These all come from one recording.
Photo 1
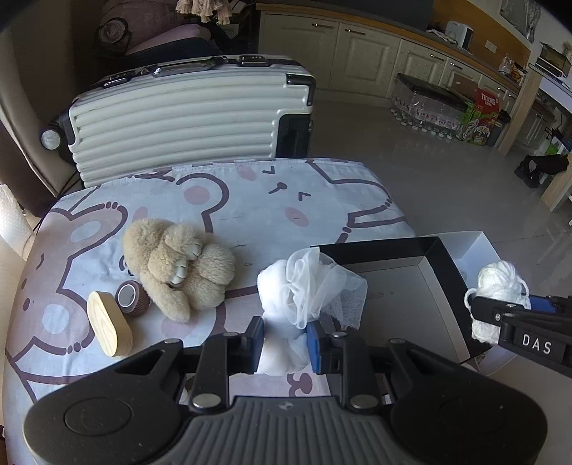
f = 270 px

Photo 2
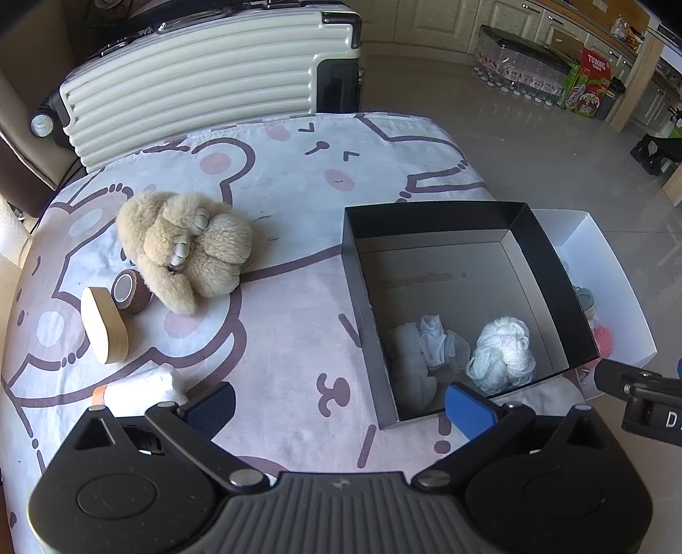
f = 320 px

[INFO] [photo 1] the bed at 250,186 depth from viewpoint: 45.0 cm
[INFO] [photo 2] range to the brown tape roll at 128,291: 26.1 cm
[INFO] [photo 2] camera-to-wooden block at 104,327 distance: 23.1 cm
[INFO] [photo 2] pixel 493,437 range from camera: 7.5 cm
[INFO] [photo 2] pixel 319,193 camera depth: 35.4 cm
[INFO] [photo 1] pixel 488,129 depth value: 113.9 cm
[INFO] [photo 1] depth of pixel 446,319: 32.5 cm
